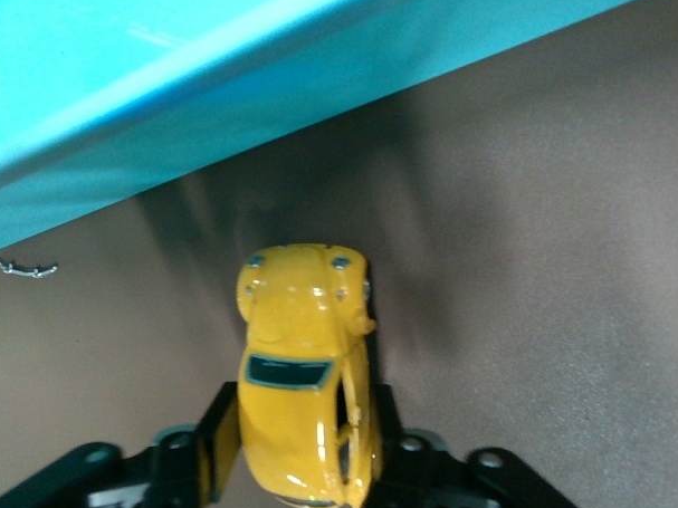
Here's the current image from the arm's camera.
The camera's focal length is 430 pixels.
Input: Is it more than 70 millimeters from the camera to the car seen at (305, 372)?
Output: Yes
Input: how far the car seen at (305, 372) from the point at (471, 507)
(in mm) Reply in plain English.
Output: 60 millimeters or so.
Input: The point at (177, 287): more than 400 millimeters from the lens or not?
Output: No
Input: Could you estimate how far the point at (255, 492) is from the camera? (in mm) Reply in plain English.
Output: Depth: 198 millimeters.
